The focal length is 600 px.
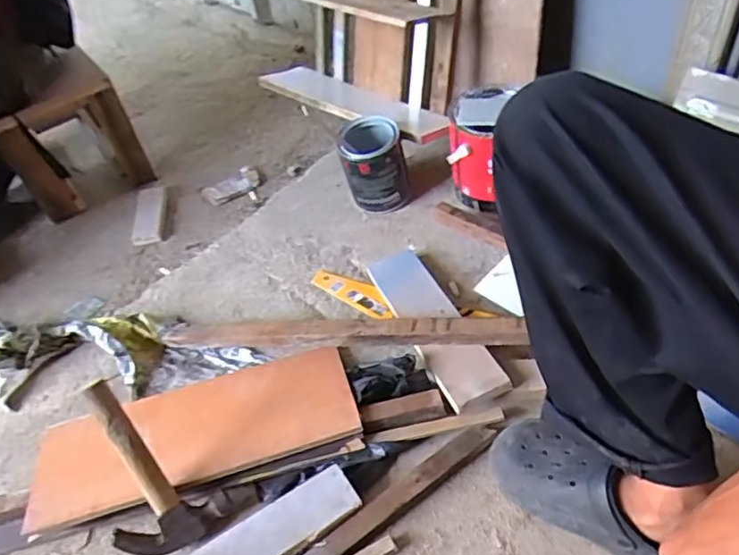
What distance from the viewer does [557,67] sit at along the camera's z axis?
1118mm

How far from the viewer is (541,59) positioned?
108.4cm

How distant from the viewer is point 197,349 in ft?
2.99

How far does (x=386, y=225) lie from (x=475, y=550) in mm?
574

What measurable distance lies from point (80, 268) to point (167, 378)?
14.78 inches

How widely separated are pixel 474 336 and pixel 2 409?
0.68 m

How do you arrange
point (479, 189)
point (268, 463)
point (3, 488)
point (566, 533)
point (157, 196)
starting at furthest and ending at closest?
point (157, 196)
point (479, 189)
point (3, 488)
point (268, 463)
point (566, 533)

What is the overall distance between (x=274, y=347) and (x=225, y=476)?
20.9 cm

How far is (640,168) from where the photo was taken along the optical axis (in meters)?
0.44

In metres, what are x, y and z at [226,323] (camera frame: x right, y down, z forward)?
(-0.214, 0.073, 0.942)

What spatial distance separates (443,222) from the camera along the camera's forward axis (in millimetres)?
1025

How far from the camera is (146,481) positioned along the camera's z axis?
0.69 meters

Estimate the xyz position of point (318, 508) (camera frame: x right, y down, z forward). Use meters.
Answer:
(-0.058, 0.267, 0.687)

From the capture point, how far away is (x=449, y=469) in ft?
2.34

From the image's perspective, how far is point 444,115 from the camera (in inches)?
44.20

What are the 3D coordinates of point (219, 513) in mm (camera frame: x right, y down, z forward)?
(-176, 281, 717)

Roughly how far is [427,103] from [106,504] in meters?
0.85

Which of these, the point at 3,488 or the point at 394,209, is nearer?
the point at 3,488

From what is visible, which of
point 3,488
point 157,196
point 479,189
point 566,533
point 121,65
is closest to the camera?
point 566,533

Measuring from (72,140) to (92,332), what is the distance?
64.7cm

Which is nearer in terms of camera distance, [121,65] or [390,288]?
[390,288]

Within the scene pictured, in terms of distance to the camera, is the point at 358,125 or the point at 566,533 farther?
the point at 358,125

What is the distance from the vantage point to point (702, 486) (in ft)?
1.74
